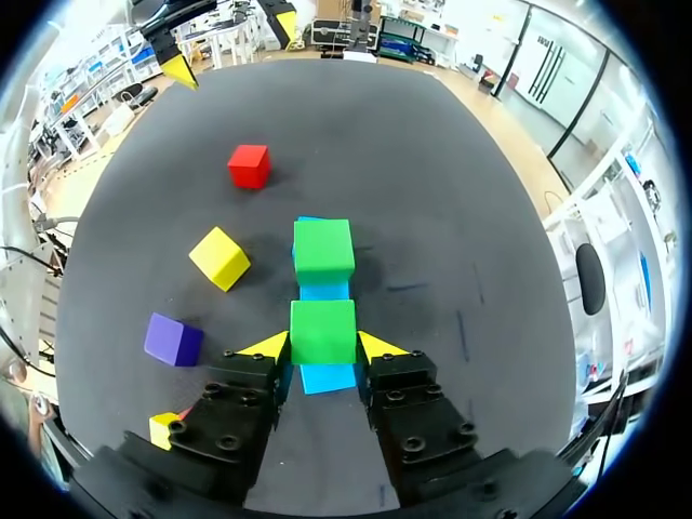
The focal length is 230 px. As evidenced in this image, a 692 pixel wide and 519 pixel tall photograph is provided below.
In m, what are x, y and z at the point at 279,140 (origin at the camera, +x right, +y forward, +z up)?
(-0.061, 0.239, 0.131)

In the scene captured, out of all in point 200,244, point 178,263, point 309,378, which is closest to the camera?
point 309,378

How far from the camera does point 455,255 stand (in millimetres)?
189

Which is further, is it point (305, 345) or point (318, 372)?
point (318, 372)

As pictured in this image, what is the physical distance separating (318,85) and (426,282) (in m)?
0.352

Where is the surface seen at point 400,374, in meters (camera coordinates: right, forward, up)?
(0.023, 0.067, -0.041)

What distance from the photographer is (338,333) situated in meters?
0.095

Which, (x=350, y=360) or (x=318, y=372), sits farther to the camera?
(x=318, y=372)

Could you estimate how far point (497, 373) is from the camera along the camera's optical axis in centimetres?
14.1

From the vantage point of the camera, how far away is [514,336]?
0.156m

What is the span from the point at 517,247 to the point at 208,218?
0.330 metres

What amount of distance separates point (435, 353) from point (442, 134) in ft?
0.962

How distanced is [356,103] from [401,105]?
7.9 cm

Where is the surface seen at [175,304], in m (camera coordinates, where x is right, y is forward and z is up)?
(-0.127, 0.151, -0.042)

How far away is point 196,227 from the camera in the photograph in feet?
0.598

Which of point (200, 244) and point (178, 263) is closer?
point (200, 244)

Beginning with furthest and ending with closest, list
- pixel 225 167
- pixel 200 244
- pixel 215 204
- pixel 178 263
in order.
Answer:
pixel 225 167 > pixel 215 204 > pixel 178 263 > pixel 200 244

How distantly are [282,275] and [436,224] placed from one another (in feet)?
0.483

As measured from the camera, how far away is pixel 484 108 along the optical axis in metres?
2.017

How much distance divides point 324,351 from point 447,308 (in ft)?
0.404

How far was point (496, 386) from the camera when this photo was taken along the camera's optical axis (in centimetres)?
13.6

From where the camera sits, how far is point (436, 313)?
0.164 meters

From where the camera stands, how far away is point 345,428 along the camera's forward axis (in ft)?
0.405
